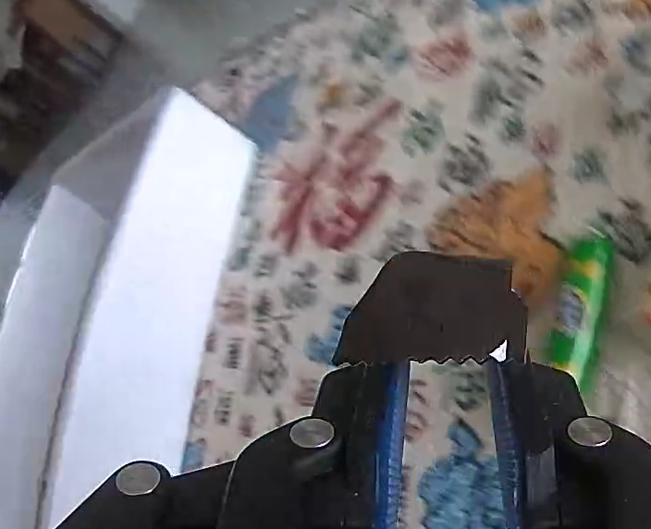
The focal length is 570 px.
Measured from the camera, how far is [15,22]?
369.7 cm

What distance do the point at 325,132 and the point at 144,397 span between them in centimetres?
25.7

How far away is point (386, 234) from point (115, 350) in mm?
214

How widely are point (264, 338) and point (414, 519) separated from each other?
7.15 inches

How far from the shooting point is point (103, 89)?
3.726 m

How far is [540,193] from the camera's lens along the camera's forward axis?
293mm

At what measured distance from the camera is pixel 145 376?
0.412 meters

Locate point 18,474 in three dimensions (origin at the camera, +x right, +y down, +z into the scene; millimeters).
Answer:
(-373, 257, 577)

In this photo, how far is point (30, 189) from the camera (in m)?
3.934

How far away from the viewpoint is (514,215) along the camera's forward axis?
0.300m

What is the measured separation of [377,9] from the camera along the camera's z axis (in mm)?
497

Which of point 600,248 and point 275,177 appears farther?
point 275,177

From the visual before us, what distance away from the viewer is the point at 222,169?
49.7cm

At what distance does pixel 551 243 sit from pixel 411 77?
7.84 inches

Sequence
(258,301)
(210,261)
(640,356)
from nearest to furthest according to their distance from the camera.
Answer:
(640,356)
(258,301)
(210,261)

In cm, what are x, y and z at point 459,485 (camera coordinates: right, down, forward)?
(6.0, 11.0, 26.1)

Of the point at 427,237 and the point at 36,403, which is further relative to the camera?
the point at 36,403
